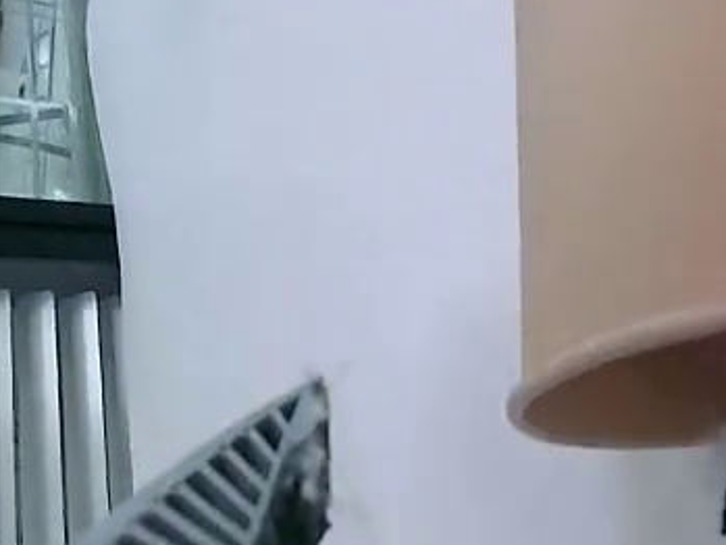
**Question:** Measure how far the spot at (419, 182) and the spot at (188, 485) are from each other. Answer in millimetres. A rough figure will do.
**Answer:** about 172 mm

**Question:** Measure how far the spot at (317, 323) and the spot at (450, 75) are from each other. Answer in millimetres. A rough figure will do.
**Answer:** about 104 mm

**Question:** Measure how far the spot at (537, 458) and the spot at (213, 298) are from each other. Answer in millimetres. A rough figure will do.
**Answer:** about 206 mm

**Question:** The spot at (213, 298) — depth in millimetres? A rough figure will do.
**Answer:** about 400 mm

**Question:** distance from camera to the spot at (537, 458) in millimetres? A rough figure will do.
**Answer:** about 227 mm

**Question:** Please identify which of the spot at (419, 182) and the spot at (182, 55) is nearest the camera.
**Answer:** the spot at (419, 182)

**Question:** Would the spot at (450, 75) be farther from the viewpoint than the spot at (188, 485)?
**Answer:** yes

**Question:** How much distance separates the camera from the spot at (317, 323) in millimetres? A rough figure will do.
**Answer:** about 320 mm

